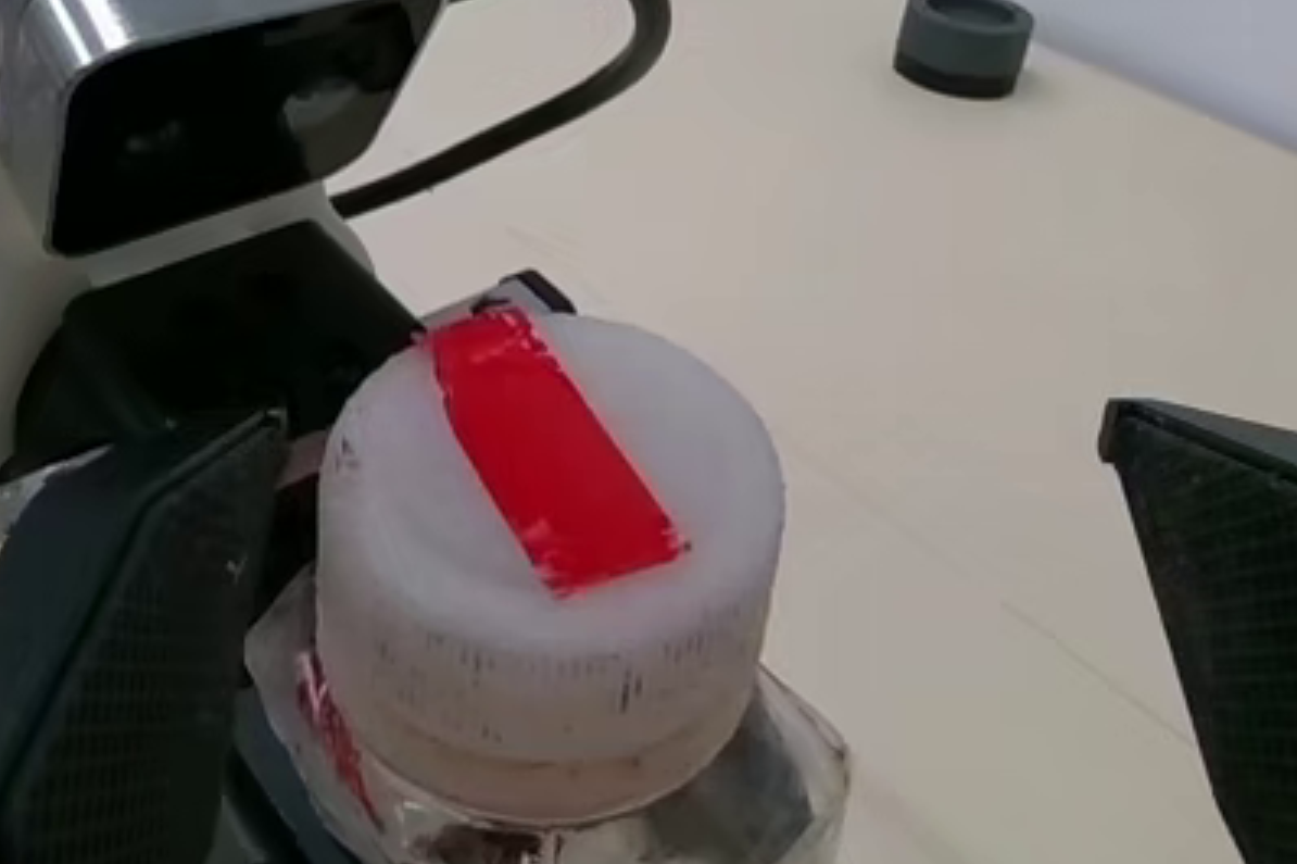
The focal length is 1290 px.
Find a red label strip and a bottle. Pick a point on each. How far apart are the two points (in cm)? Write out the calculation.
Red label strip: at (562, 480), depth ≈ 10.4 cm
Bottle: at (526, 702), depth ≈ 9.8 cm
Difference across the image ≈ 1.7 cm
Depth difference = 10.4 - 9.8 = 0.6 cm
Distance = sqrt(difference across the image^2 + depth difference^2) = sqrt(1.7^2 + 0.6^2) = 1.8 cm
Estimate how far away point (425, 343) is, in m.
0.11
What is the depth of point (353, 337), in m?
0.17
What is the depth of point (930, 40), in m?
0.66
